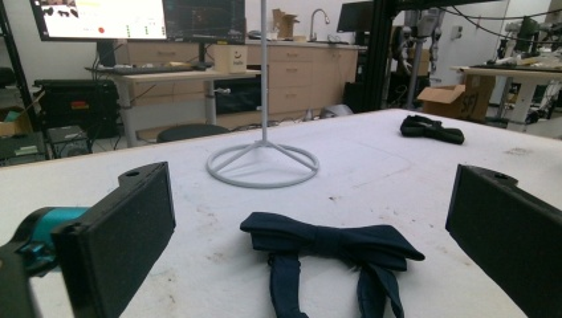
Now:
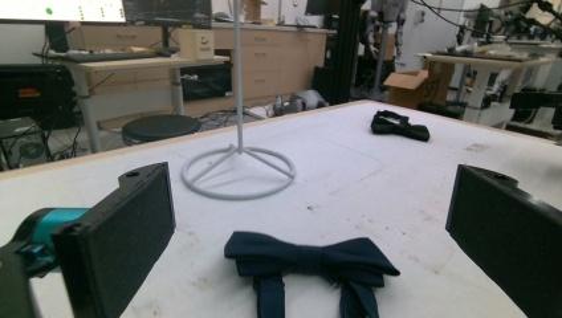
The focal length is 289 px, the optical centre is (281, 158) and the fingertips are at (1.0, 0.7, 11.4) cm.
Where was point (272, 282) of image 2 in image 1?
[287, 259]
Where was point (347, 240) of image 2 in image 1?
[369, 226]
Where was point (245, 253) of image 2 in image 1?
[262, 227]
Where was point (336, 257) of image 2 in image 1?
[355, 238]
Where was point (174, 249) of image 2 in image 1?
[193, 227]
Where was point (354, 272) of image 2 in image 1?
[375, 254]
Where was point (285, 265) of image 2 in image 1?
[302, 244]
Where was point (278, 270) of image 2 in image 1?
[295, 248]
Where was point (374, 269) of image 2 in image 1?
[396, 252]
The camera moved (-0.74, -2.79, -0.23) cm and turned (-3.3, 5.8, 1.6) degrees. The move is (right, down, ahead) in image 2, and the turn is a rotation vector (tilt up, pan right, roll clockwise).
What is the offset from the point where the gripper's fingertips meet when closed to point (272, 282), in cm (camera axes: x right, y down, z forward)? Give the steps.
In image 1: (287, 259)
Lens distortion: small
Corrected for the turn = (287, 259) rotated by (3.3, -5.8, -1.6) degrees = (260, 241)
Parallax in y = 241 - 282 = -41 px
Pixels from centre = 241 - 158 = 83 px
Depth = (focal length × move down - pixels from centre × move ahead) / parallax = (289 × (-2.79) - 83 × (-0.23)) / (-41) = (-806.31 - (-19.09)) / (-41) = -787.22 / (-41) = 19.2 cm
Right of the camera = (x - centre x) × depth / focal length = (272 - 281) × 19.2 / 289 = -0.6 cm
Down from the camera = (y - centre y) × depth / focal length = (282 - 158) × 19.2 / 289 = 8.2 cm
Offset = (right, down, depth) - fingertips = (-0.6, 8.2, 19.2) - (1.0, 0.7, 11.4) = (-1.6, 7.5, 7.8) cm
Is that point where the fingertips would close? no
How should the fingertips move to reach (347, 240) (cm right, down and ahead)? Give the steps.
In image 1: (369, 226)
Lens distortion: small
Corrected for the turn = (369, 226) rotated by (3.3, -5.8, -1.6) degrees = (339, 205)
Parallax in y = 205 - 240 = -35 px
Pixels from centre = 205 - 158 = 47 px
Depth = (focal length × move down - pixels from centre × move ahead) / parallax = (289 × (-2.79) - 47 × (-0.23)) / (-35) = (-806.31 - (-10.81)) / (-35) = -795.5 / (-35) = 22.7 cm
Right of the camera = (x - centre x) × depth / focal length = (347 - 281) × 22.7 / 289 = 5.2 cm
Down from the camera = (y - centre y) × depth / focal length = (240 - 158) × 22.7 / 289 = 6.4 cm
Offset = (right, down, depth) - fingertips = (5.2, 6.4, 22.7) - (1.0, 0.7, 11.4) = (4.2, 5.7, 11.3) cm
Is that point where the fingertips would close? no
